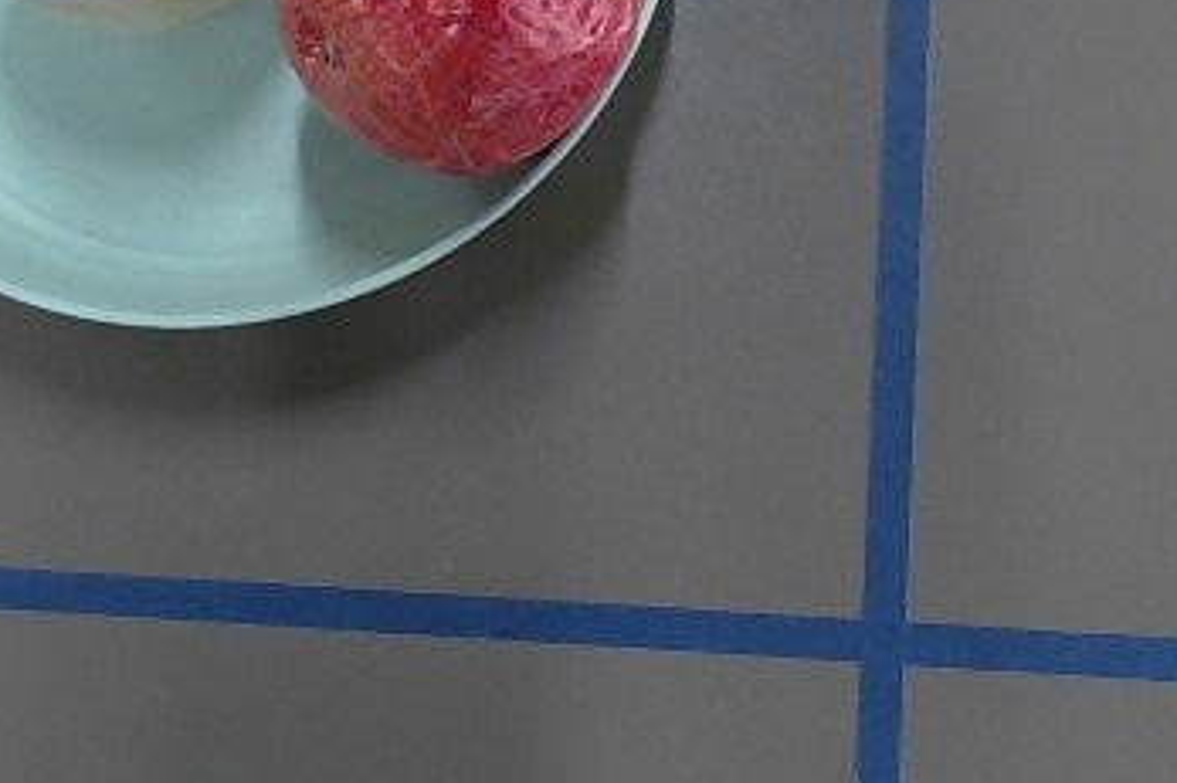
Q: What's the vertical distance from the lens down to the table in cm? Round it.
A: 38 centimetres.
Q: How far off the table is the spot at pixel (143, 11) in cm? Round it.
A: 5 centimetres.
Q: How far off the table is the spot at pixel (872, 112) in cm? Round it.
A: 0 centimetres.
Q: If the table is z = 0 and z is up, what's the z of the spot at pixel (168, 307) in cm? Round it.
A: 2 centimetres.
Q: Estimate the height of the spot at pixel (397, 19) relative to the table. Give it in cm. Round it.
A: 7 centimetres.
